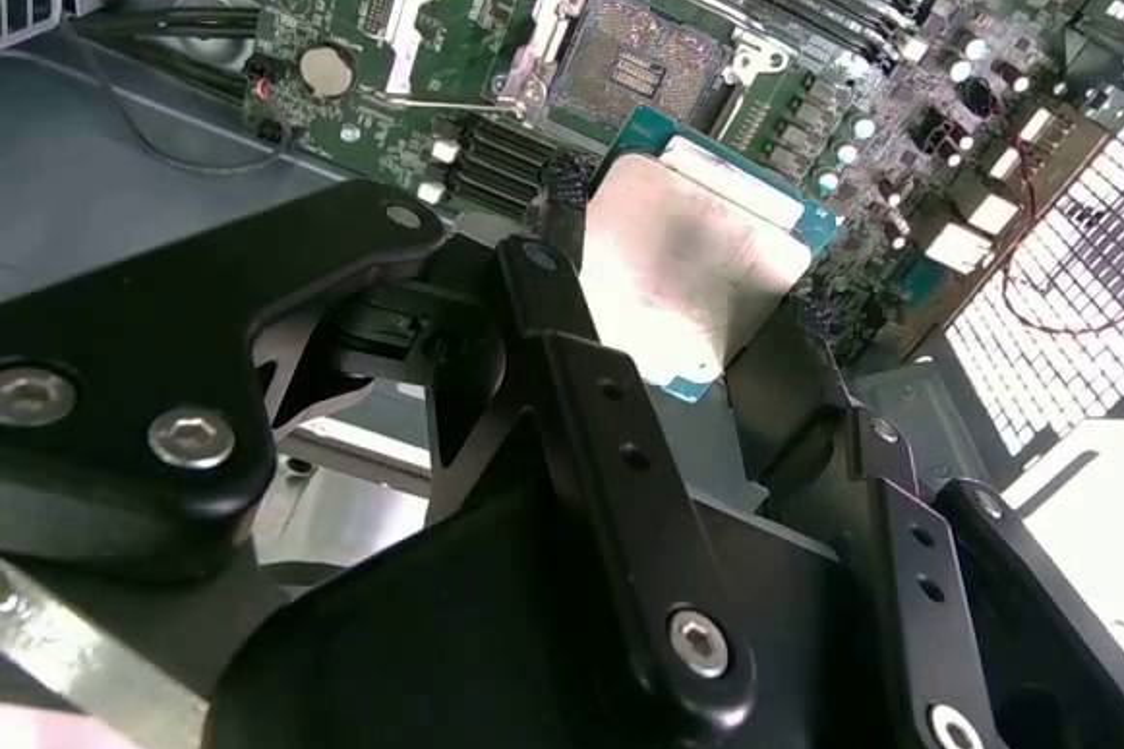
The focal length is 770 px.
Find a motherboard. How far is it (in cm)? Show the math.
Position in the image: (854, 22)
Endpoints: (248, 109), (1051, 109)
Span in pixels = 1051 - 248 = 803 px
Actual span ≈ 32.5 cm
Distance = focal length · actual span / span in pixels = 770 · 32.5 / 803 = 31.2 cm
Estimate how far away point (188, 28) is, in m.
0.307
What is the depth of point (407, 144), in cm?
32.5
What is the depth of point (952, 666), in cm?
7.3
